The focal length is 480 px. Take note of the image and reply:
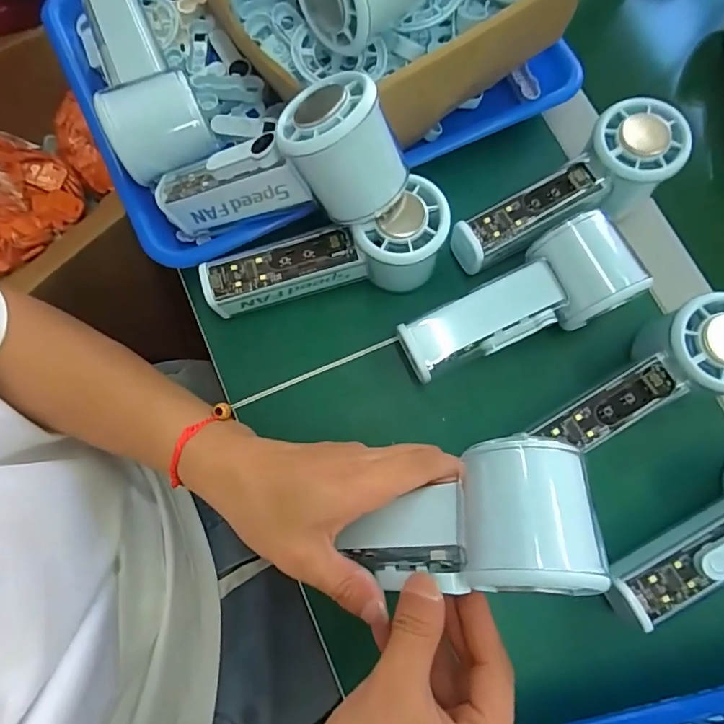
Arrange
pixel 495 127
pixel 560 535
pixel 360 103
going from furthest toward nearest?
pixel 495 127, pixel 360 103, pixel 560 535

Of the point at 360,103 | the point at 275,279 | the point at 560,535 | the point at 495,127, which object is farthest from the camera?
the point at 495,127

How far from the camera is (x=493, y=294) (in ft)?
0.991

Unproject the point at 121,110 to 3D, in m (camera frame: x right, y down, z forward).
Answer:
(-0.148, -0.155, 0.298)

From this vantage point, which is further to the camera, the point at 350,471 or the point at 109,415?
the point at 109,415

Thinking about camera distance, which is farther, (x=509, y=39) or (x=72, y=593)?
(x=509, y=39)

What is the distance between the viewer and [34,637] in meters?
0.217

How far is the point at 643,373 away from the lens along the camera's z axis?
11.10 inches

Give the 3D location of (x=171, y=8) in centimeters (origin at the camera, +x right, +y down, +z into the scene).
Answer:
(-14.5, -27.0, 36.8)

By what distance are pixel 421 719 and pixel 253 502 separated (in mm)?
116

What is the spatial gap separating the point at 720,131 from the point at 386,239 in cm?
35.3

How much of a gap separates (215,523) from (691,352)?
1.136 feet

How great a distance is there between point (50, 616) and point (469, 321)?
0.873 feet

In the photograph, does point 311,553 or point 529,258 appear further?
point 529,258

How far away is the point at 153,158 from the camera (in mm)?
311

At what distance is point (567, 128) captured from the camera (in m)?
0.356

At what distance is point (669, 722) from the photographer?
254 mm

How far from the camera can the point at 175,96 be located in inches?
11.78

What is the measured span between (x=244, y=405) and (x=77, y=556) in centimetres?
12.0

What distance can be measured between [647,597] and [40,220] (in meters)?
0.732

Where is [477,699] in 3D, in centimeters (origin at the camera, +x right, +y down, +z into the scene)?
(4.7, 13.6, 19.5)

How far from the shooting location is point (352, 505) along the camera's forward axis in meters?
0.232

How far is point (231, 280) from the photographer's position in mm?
300
